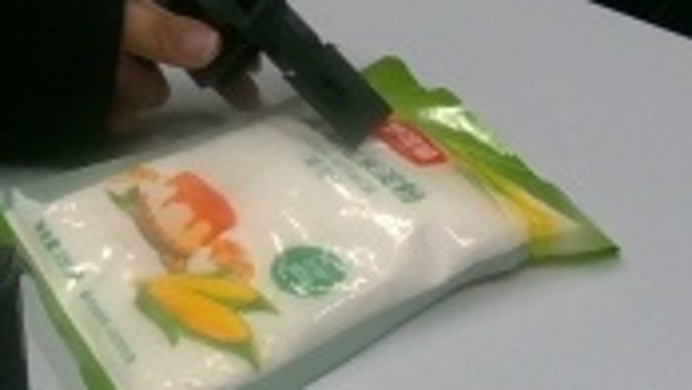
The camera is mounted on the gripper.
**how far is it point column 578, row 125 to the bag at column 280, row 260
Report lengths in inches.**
approximately 9 in

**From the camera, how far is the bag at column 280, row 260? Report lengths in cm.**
approximately 31 cm

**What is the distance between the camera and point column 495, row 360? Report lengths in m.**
approximately 0.31 m

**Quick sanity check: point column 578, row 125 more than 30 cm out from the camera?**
yes

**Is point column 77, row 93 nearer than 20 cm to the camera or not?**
no

